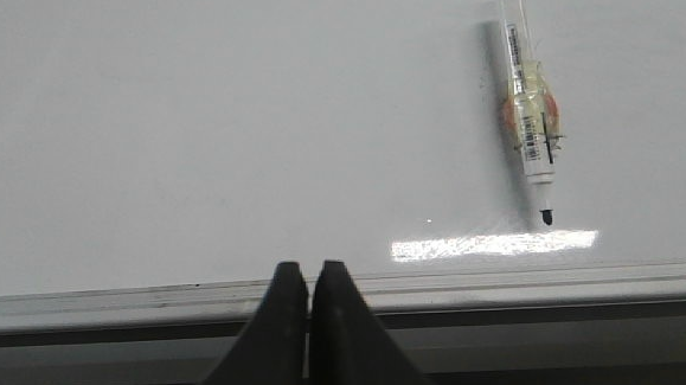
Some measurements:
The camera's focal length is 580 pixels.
[INFO] the marker offset from gripper (L/R): 12 cm right.
[INFO] remaining fingertip advance to the marker: 20 cm.
